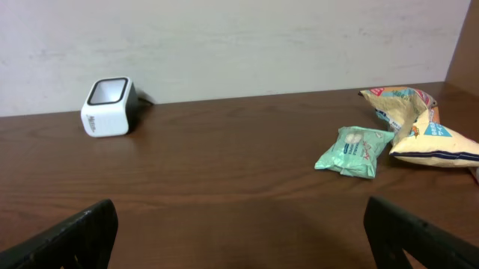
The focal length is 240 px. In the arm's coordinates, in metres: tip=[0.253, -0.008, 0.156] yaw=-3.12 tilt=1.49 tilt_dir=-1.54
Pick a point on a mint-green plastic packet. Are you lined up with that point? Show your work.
Mint-green plastic packet: pixel (352, 152)
Spot straight below the gripper: below the image
Gap right in the image ≈ 0.155 m
Gap up in the image ≈ 0.234 m
Image right, in the arm's axes = (cos(yaw), sin(yaw)) = (cos(-3.12), sin(-3.12)) = (-1.000, -0.022)
Image up, in the arm's axes = (-sin(yaw), cos(yaw)) = (0.022, -1.000)
Move = gap right × image right + gap up × image up = 0.155 × (-1.000, -0.022) + 0.234 × (0.022, -1.000) = (-0.150, -0.237) m
Goal = tip + move = (0.253, -0.008) + (-0.150, -0.237) = (0.103, -0.245) m
Distance to move = √((-0.150)² + (-0.237)²) = 0.280 m
Lined up (within 0.02 m)? 0.280 ≥ 0.02, so no
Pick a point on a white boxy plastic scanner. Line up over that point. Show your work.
White boxy plastic scanner: pixel (108, 107)
Spot straight below the gripper: below the image
Gap right in the image ≈ -0.257 m
Gap up in the image ≈ 0.359 m
Image right, in the arm's axes = (cos(yaw), sin(yaw)) = (cos(-3.12), sin(-3.12)) = (-1.000, -0.022)
Image up, in the arm's axes = (-sin(yaw), cos(yaw)) = (0.022, -1.000)
Move = gap right × image right + gap up × image up = -0.257 × (-1.000, -0.022) + 0.359 × (0.022, -1.000) = (0.265, -0.353) m
Goal = tip + move = (0.253, -0.008) + (0.265, -0.353) = (0.518, -0.361) m
Distance to move = √(0.265² + (-0.353)²) = 0.441 m
Lined up to begin with (within 0.02 m)? 0.441 ≥ 0.02, so no
